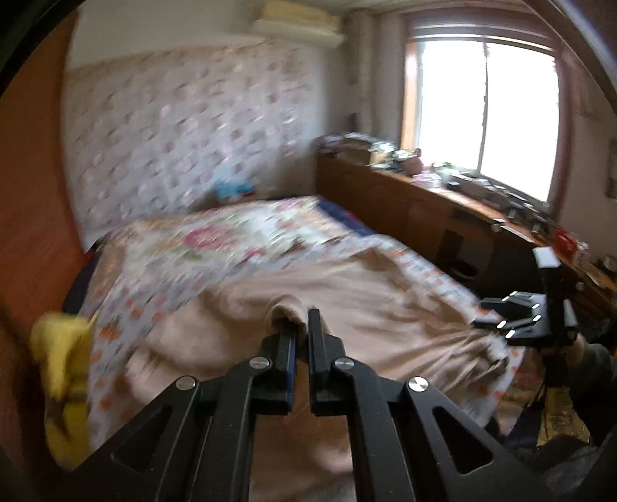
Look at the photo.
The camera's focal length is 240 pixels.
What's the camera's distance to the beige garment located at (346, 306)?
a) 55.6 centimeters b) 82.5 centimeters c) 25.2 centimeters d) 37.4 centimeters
d
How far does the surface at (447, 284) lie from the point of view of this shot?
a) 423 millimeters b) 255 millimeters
a
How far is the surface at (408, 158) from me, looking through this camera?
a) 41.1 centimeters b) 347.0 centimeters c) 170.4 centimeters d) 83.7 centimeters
c
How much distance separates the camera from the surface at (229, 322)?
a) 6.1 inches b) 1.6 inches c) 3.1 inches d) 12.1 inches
d
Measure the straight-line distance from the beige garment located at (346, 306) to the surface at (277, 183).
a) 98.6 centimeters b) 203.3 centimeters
b
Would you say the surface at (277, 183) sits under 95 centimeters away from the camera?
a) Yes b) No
b
